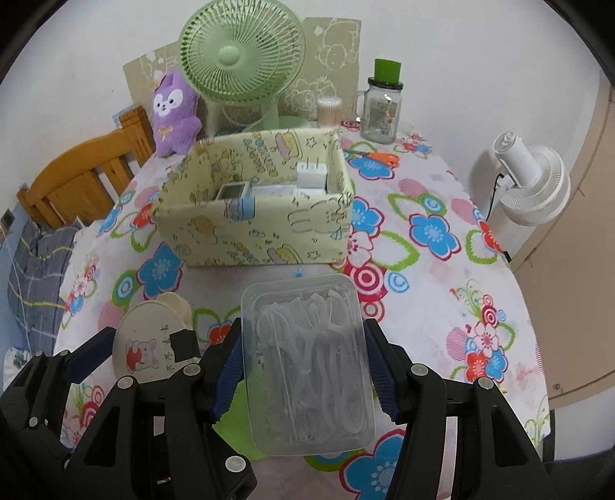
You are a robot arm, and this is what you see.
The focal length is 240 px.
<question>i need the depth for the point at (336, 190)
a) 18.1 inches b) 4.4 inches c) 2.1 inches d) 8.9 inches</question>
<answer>d)</answer>
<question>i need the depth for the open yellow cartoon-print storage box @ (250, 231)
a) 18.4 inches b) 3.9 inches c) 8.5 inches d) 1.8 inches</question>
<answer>c)</answer>
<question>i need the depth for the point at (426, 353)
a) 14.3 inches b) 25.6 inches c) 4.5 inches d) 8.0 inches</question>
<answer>d)</answer>
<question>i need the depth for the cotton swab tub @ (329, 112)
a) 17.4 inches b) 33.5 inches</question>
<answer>a)</answer>
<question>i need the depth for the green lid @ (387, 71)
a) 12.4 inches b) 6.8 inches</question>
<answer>a)</answer>
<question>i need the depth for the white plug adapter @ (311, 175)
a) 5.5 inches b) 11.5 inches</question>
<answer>b)</answer>
